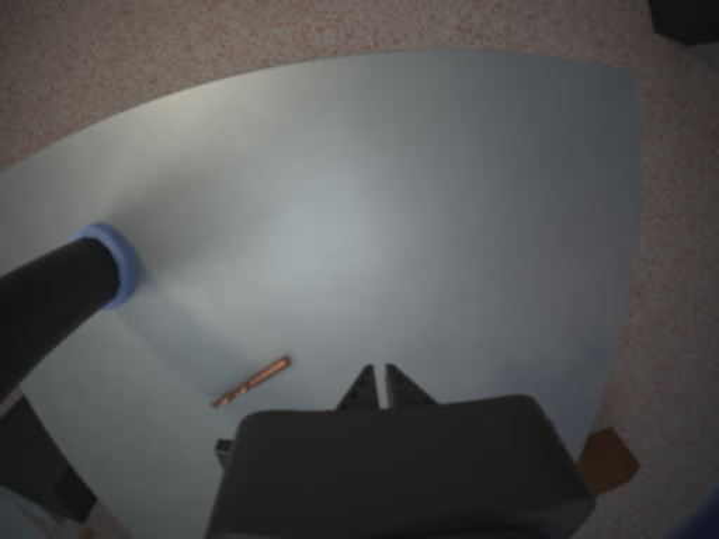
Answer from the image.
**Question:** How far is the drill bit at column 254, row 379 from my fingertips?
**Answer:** That's about 9.0 inches.

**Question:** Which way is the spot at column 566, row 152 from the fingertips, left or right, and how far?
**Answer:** Something like 7.5 inches to the right.

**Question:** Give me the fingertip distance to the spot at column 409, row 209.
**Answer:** 6.9 inches.

